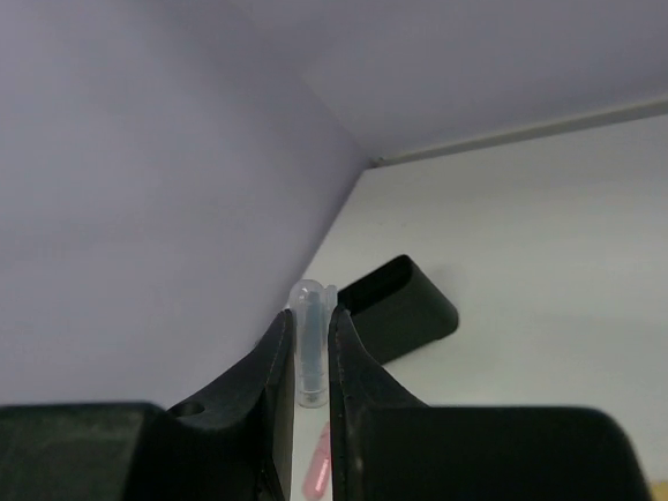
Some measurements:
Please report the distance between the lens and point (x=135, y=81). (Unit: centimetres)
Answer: ~66.0 centimetres
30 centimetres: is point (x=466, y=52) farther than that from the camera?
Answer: yes
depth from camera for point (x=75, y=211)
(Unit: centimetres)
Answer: ~61.1 centimetres
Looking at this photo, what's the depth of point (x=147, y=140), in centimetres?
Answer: ~66.9 centimetres
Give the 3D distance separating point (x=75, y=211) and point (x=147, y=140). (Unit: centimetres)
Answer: ~14.5 centimetres
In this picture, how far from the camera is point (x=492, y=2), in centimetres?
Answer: ~53.9 centimetres
